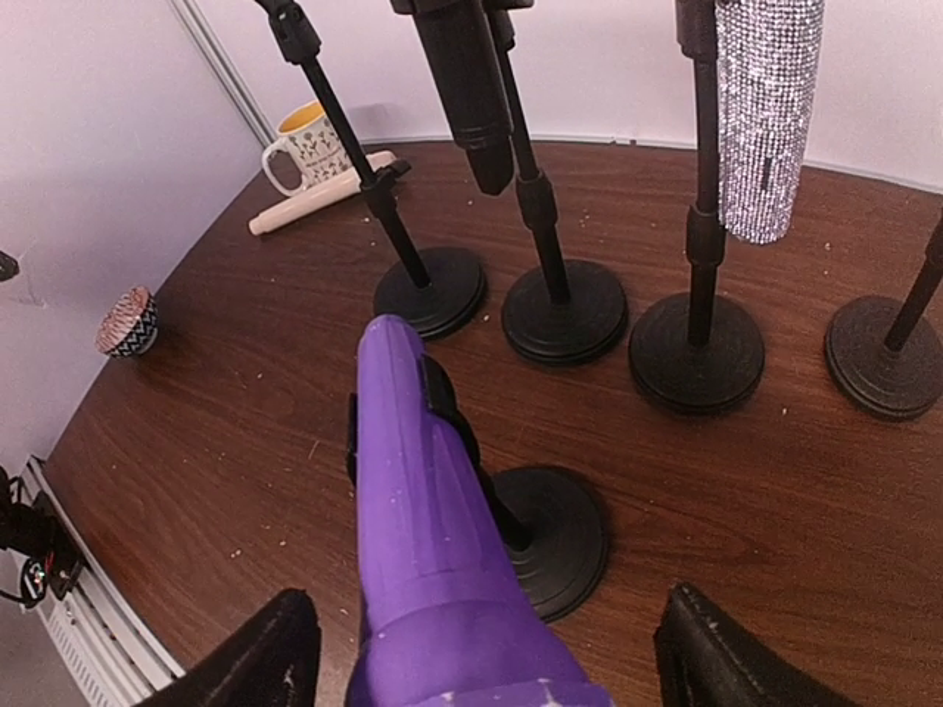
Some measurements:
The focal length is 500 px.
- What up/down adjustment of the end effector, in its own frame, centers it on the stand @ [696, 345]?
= 0.050 m down.
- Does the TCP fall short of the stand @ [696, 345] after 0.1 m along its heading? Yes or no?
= Yes.
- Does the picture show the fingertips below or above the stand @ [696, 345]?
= Below.
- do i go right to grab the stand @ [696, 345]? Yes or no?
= Yes.
